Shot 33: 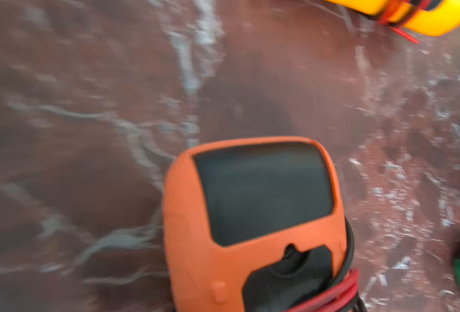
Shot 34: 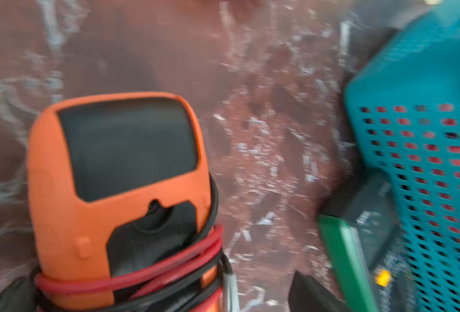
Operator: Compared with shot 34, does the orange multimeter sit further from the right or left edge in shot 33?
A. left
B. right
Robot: A
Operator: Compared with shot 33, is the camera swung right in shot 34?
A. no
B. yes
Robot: B
